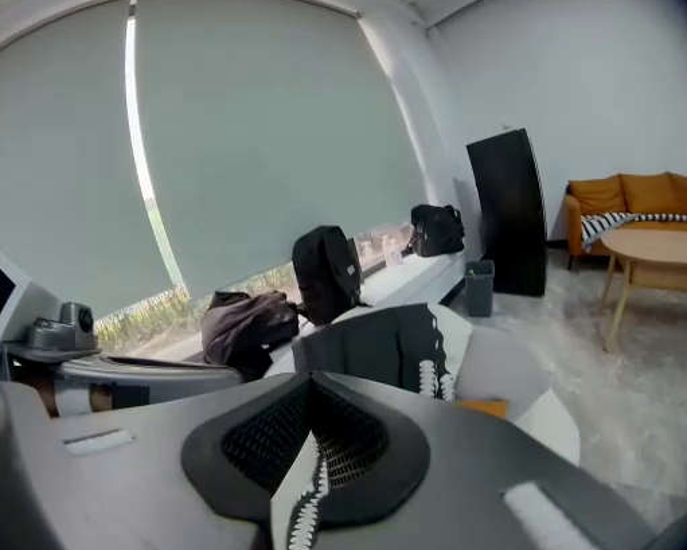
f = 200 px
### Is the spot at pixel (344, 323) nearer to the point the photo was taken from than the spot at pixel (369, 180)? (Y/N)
Y

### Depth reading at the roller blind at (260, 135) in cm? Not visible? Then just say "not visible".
73.7cm

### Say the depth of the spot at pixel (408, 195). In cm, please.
137.7cm

